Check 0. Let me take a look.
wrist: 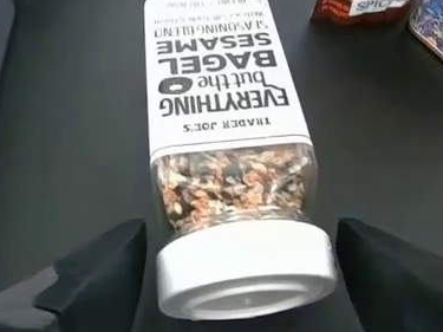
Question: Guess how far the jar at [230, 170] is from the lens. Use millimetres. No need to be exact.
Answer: About 88 mm

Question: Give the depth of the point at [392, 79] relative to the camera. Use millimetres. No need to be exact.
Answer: About 163 mm

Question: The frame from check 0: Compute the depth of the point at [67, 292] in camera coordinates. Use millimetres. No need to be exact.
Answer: About 63 mm

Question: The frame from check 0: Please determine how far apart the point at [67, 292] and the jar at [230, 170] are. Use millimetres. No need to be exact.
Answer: About 43 mm

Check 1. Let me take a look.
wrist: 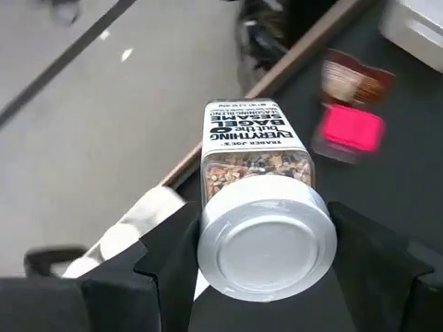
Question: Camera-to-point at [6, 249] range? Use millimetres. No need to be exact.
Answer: About 1411 mm

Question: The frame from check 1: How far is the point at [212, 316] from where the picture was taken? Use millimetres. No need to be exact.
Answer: About 423 mm

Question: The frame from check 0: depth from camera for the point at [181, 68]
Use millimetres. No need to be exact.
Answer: About 106 mm

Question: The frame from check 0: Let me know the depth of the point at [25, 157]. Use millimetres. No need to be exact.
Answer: About 140 mm

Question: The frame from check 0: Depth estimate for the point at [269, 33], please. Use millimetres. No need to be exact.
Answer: About 115 mm

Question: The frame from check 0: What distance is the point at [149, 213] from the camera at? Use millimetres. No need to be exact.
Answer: About 129 mm

